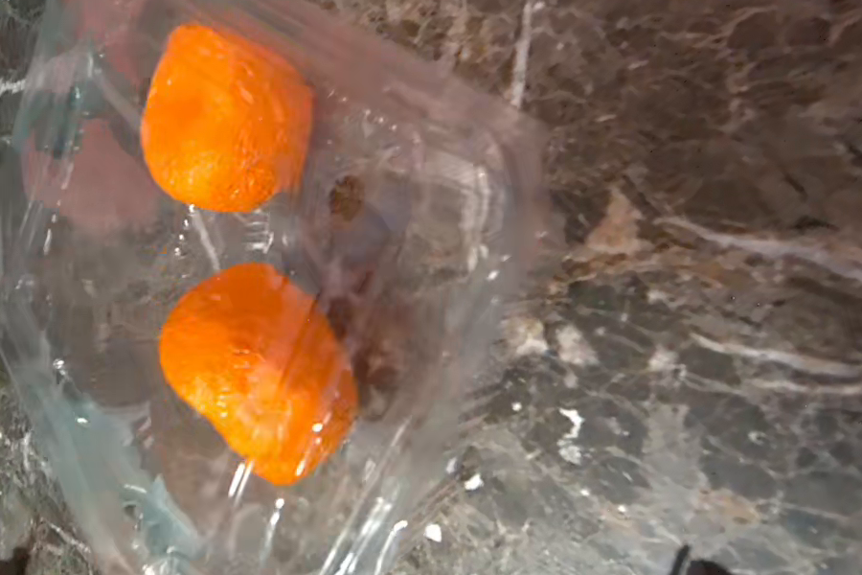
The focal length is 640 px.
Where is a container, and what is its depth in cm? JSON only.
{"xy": [245, 564], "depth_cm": 23.2}
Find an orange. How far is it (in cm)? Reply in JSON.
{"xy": [251, 354], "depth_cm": 18.1}
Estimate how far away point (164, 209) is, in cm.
27.7
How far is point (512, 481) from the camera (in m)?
0.17
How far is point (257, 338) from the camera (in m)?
0.18
